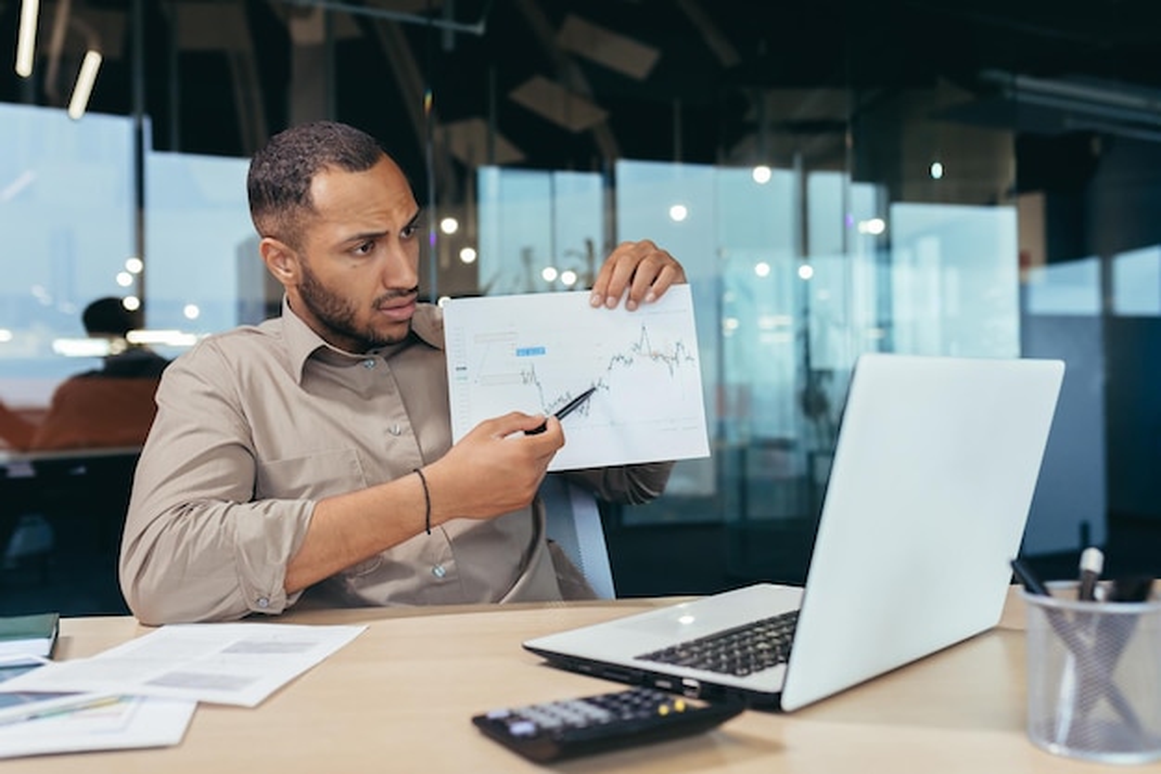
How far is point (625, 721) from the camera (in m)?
0.794
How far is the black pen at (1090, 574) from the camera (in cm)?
77.8
